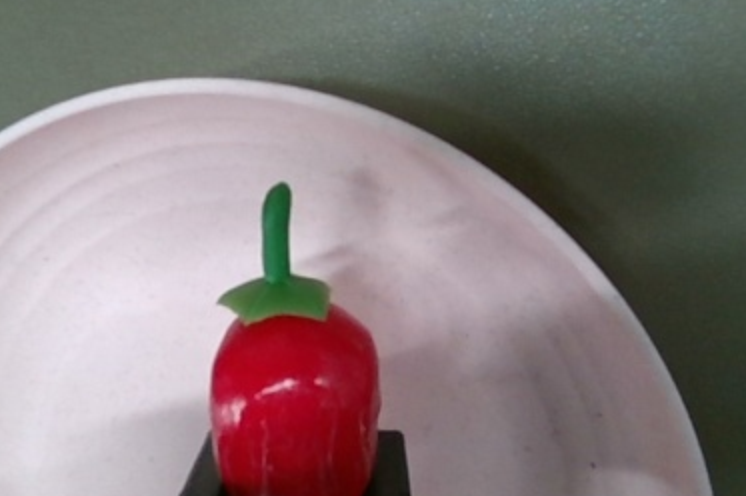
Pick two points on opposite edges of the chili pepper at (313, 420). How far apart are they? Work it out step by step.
True span ≈ 2.8 cm
Endpoints: (211, 420), (377, 420)
Span in the image = 377 - 211 = 166 px
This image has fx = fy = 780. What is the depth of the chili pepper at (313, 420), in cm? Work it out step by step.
Depth = focal length × true span / span in the image = 780 × 2.8 / 166 = 13.2 cm
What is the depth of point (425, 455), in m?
0.17
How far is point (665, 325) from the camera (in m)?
0.16
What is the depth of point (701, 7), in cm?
15.3
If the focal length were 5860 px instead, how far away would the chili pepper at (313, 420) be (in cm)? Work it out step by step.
Depth = focal length × true span / span in the image = 5860 × 2.8 / 166 = 98.8 cm
